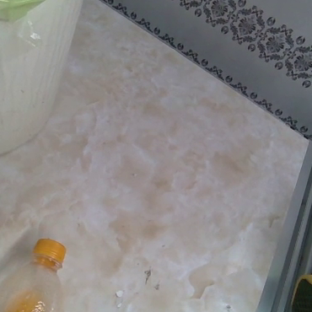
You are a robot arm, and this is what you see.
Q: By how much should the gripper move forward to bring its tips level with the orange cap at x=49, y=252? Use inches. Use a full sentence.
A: Ignoring sideways offset, the orange cap at x=49, y=252 is ahead of the fingertips along the approach axis by 6.6 inches.
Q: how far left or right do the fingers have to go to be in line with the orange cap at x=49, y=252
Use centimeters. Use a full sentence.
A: The left-right offset of the orange cap at x=49, y=252 with respect to the end effector is 7.2 centimeters left.
